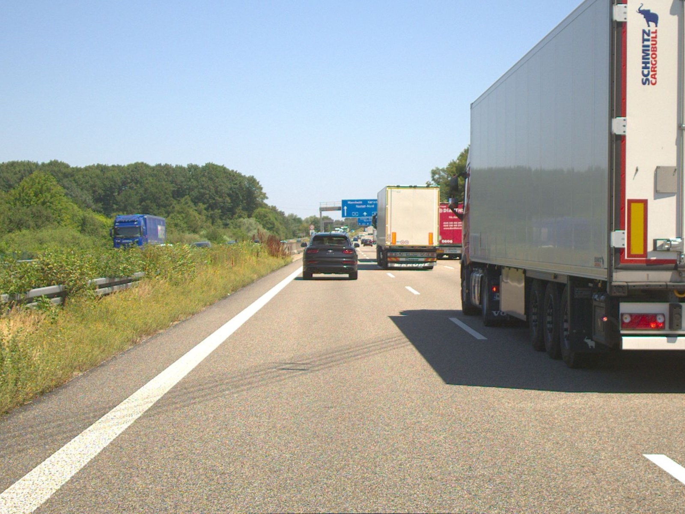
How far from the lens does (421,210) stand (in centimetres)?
6871

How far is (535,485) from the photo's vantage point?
9.19m

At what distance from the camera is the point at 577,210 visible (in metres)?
16.7

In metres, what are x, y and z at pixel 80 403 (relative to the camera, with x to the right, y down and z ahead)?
(-2.41, 1.34, 13.54)

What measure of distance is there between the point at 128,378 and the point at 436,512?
8.21 m

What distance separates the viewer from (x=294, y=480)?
930 centimetres

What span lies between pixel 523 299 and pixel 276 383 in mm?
8621

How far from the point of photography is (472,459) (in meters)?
10.3

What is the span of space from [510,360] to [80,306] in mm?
7542

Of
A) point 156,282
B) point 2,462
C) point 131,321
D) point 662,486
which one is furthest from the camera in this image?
point 156,282

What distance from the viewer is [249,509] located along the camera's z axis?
8337 mm

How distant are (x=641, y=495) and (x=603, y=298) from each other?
661 cm

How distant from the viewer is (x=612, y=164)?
14484 millimetres

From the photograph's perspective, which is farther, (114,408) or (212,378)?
(212,378)

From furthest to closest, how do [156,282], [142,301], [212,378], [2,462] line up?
1. [156,282]
2. [142,301]
3. [212,378]
4. [2,462]

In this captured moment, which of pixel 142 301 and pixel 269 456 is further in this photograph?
pixel 142 301

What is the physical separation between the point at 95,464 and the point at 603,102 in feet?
24.0

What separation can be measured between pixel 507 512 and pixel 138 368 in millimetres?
9476

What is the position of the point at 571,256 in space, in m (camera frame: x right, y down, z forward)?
(2.66, 0.00, 17.01)

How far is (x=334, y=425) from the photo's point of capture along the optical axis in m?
12.1

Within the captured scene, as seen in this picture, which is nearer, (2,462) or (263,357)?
(2,462)

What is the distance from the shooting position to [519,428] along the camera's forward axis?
39.2 ft

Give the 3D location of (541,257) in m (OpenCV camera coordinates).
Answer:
(2.64, 0.01, 19.39)
